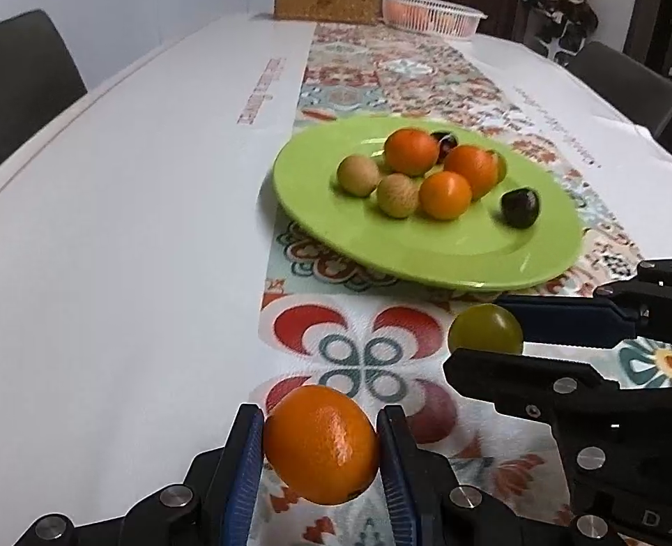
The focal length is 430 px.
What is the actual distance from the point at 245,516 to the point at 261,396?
9.6 cm

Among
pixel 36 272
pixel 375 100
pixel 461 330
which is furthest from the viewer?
pixel 375 100

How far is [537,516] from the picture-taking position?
14.2cm

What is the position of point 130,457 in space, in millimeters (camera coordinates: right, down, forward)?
(-84, 75, 149)

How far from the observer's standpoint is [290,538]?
133 millimetres

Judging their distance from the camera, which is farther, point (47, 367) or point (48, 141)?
point (48, 141)

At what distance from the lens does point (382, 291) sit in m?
0.233

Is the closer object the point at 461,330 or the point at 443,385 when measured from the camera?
the point at 461,330

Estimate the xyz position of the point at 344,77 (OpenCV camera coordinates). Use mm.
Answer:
(12, -265, 536)

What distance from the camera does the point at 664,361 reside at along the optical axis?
0.208m

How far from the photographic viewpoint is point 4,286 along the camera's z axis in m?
0.214

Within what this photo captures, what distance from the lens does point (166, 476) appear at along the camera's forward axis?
146 millimetres

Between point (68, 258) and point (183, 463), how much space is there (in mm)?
166

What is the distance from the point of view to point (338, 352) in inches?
7.87

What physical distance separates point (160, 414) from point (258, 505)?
0.059 metres

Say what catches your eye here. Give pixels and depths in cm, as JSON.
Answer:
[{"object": "orange", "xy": [322, 445], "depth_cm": 10.0}, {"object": "bench", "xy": [81, 267], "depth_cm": 23.1}]

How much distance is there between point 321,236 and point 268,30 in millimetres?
775

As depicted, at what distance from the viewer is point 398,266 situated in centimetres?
21.7
